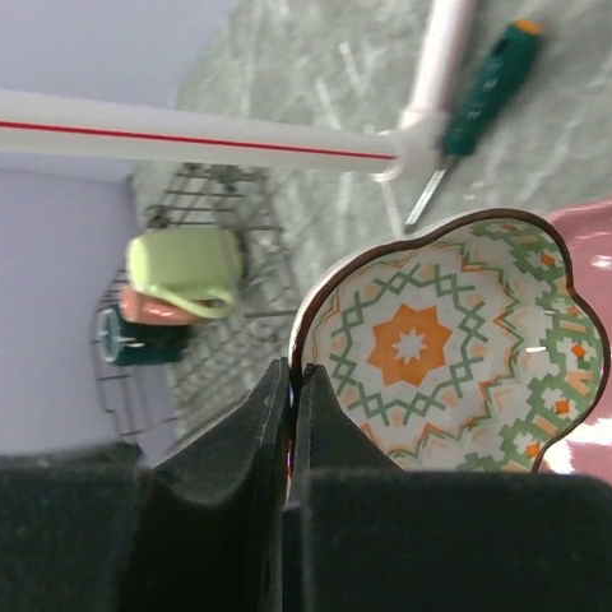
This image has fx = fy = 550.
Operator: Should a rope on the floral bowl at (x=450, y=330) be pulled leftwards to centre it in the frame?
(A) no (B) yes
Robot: B
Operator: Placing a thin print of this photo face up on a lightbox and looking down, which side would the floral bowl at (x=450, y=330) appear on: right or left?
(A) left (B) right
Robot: B
